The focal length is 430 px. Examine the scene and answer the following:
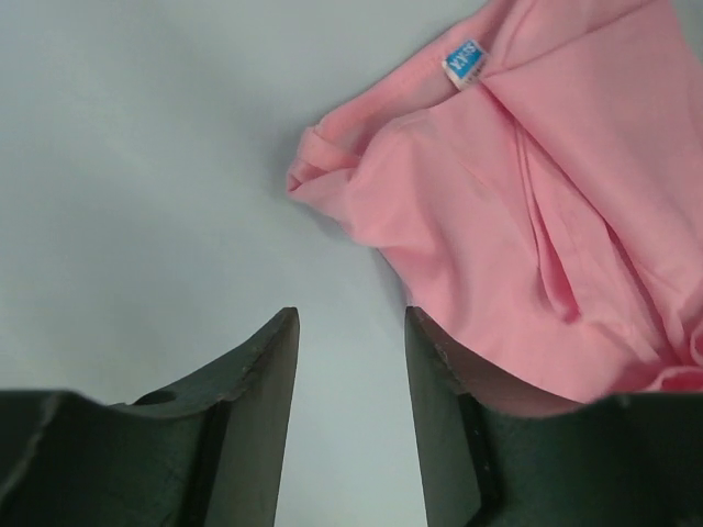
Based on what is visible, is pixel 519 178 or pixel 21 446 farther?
pixel 519 178

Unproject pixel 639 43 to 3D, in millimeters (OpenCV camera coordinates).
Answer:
(168, -133, 245)

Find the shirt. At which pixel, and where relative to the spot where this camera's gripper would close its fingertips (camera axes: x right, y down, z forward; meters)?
[549, 198], offset (0.117, -0.059, 0.099)

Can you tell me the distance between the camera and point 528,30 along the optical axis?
239 mm

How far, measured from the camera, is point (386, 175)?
0.770 ft

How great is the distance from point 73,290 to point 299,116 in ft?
0.528

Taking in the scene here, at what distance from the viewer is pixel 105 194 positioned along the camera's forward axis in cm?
23.1

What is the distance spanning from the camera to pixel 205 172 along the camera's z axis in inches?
9.23

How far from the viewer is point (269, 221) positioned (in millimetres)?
241

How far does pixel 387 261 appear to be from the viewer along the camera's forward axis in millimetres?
248

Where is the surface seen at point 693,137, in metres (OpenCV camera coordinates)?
(0.208, -0.081, 0.255)

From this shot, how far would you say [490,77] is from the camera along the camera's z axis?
234 millimetres

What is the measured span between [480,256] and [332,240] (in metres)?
0.088

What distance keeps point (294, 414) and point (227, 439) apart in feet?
0.672

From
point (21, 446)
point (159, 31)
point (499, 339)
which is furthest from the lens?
point (499, 339)

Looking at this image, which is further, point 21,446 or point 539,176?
point 539,176

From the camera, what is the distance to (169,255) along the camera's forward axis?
0.784ft

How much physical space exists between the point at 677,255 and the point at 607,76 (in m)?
0.117
